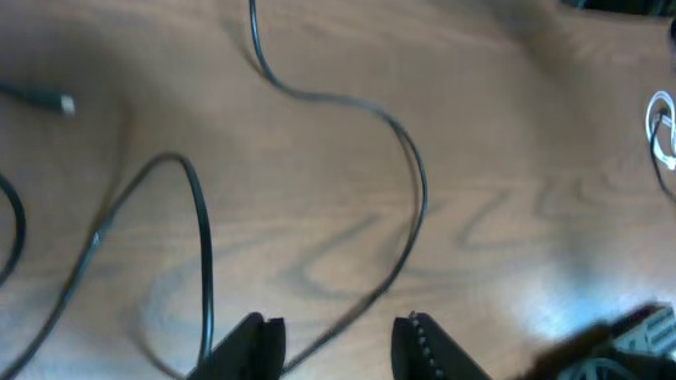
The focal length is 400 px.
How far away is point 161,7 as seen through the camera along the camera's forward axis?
0.319m

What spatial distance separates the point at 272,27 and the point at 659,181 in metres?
0.685

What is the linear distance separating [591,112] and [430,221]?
1.259 feet

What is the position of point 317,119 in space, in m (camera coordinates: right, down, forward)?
(-0.019, -0.064, 0.368)

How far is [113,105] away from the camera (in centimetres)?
28.8

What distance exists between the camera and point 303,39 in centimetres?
37.8

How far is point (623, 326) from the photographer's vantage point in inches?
21.03

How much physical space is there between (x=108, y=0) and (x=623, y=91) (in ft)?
2.462

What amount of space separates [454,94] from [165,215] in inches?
13.37

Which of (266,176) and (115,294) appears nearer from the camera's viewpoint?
(115,294)

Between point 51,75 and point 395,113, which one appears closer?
point 51,75

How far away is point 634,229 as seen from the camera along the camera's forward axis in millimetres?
598

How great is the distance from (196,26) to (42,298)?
22.9cm

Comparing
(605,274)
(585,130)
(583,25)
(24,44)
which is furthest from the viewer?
(583,25)

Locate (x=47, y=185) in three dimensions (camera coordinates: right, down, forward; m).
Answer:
(-0.190, -0.003, 0.259)

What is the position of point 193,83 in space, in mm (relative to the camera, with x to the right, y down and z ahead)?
(-115, -85, 320)

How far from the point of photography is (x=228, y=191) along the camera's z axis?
0.316 m

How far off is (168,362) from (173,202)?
0.112m

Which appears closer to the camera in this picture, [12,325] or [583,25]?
[12,325]

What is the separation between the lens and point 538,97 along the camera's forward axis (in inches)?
21.42

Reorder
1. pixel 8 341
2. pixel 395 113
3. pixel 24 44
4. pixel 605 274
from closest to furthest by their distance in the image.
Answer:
pixel 8 341
pixel 24 44
pixel 395 113
pixel 605 274

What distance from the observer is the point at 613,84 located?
657 millimetres

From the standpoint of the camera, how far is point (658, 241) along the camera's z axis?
24.53 inches
